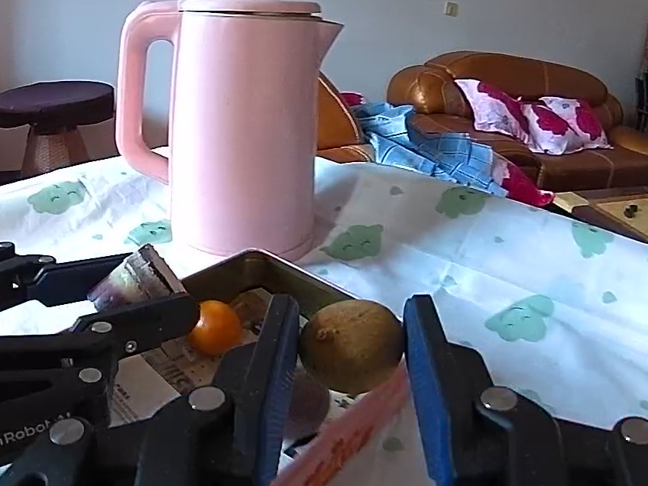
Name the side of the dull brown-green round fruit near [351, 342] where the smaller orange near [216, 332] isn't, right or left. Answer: Right.
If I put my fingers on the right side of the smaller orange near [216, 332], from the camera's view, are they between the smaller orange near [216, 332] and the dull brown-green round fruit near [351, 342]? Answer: Yes.
